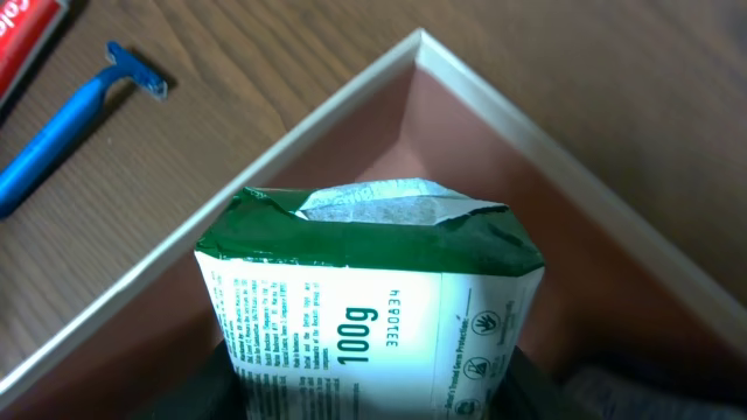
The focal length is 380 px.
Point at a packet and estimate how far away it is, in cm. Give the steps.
Location: (371, 275)
Endpoints: (212, 301), (531, 297)
Apparent span = sqrt((531 - 212)^2 + (301 - 297)^2) = 319 px
True span ≈ 4.9 cm
Depth = focal length * true span / apparent span = 380 * 4.9 / 319 = 5.8 cm
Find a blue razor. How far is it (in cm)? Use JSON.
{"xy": [27, 170], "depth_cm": 19.0}
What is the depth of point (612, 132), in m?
0.211
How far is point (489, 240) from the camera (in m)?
0.060
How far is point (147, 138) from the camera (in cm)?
20.8
